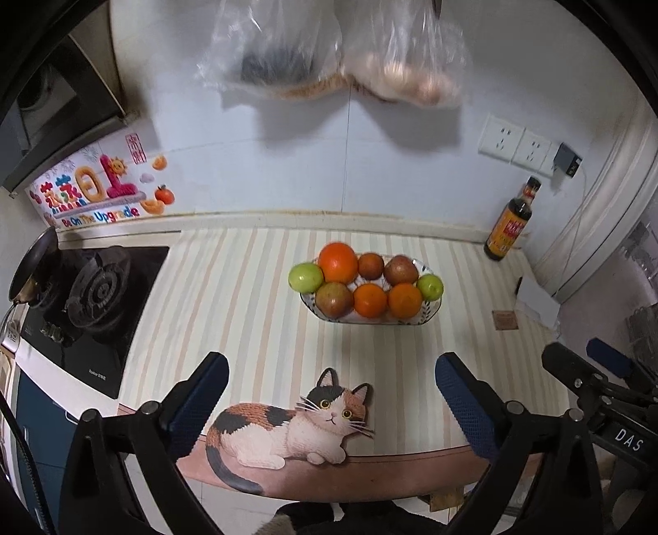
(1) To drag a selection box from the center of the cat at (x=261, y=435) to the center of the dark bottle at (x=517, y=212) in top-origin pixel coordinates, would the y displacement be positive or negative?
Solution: negative
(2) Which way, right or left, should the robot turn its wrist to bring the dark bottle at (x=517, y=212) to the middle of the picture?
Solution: right
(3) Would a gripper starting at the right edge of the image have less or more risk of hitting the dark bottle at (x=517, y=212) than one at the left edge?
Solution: more
